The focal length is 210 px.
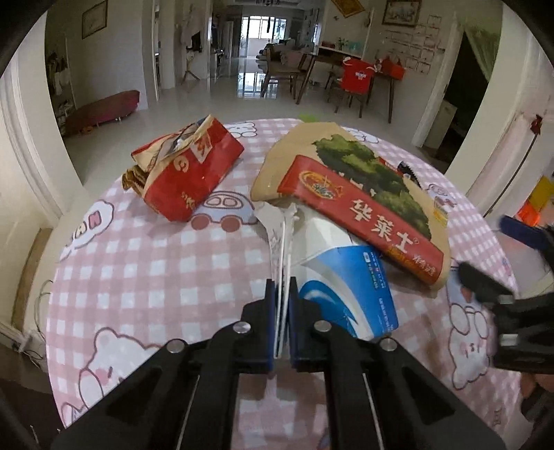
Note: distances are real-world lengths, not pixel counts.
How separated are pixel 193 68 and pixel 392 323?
4.864 m

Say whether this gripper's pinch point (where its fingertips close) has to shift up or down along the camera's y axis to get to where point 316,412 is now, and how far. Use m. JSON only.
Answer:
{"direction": "down", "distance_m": 0.074}

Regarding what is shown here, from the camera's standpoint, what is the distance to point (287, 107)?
2.336 metres

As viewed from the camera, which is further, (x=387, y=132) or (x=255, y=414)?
(x=387, y=132)

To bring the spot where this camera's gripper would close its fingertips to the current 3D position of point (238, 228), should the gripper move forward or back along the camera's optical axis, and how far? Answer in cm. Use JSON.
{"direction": "forward", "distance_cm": 3.9}

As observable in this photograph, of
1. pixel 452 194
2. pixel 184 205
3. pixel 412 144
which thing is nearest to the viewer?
pixel 184 205

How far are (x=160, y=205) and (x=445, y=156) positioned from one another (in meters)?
3.382

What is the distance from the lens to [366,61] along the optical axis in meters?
2.798

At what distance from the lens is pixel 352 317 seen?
0.332ft

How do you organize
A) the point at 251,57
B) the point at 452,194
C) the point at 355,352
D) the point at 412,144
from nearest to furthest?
the point at 355,352 → the point at 452,194 → the point at 412,144 → the point at 251,57

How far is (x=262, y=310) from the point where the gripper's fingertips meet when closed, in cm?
4.2

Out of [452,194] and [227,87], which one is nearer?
[452,194]

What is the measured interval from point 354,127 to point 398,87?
1.248 metres

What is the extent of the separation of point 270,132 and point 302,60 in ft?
10.440

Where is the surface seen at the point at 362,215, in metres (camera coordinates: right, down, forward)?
(0.054, -0.011, 0.129)

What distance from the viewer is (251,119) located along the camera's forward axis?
1998 millimetres

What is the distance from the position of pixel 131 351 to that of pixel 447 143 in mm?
3760

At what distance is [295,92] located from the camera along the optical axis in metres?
2.613

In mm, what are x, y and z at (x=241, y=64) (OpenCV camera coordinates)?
(-818, -3820, 3700)

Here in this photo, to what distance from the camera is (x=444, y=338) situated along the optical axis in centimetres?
11.8

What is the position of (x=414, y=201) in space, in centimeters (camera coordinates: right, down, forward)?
(11.8, -2.6, 15.4)

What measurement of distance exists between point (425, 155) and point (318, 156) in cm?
284.4

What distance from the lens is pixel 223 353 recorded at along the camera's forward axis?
0.205ft

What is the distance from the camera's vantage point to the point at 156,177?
0.472 ft

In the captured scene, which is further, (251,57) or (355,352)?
(251,57)

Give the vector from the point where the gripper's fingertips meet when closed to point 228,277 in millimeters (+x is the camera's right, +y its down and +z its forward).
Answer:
(-34, -3, 13)

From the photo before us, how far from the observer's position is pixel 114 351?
0.096 metres
